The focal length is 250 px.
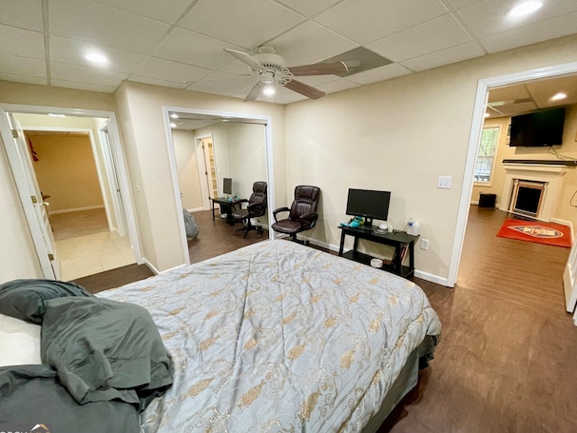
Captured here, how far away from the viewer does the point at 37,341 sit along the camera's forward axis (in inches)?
39.8

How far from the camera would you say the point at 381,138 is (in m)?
3.12

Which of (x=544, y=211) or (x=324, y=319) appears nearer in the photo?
(x=324, y=319)

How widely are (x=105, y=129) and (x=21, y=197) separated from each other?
5.63ft

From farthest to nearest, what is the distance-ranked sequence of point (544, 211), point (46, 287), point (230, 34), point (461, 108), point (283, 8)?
point (544, 211) → point (461, 108) → point (230, 34) → point (283, 8) → point (46, 287)

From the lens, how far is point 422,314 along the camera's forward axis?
5.16 feet

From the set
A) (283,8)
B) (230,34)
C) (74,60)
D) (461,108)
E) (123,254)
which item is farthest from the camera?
(123,254)

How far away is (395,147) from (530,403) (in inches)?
98.0

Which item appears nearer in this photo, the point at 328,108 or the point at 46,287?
the point at 46,287

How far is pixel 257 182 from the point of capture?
484 cm

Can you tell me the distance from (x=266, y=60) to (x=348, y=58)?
86 centimetres

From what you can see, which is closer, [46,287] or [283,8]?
[46,287]

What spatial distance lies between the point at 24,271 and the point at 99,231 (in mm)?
3660

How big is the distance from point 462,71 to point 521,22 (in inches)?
28.6

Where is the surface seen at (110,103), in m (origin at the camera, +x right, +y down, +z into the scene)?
(-2.24, -1.42, 3.12)

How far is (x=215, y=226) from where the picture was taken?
17.9 ft

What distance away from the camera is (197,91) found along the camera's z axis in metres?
3.20

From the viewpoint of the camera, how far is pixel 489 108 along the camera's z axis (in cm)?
527

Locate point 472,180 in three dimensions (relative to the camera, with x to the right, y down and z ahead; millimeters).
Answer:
(1905, -372, 2563)

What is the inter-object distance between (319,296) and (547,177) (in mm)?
6593

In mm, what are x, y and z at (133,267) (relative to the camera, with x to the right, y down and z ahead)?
(-2252, 747, 3584)

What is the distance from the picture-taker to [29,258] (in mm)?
2476

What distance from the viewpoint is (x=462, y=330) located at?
2.17 metres
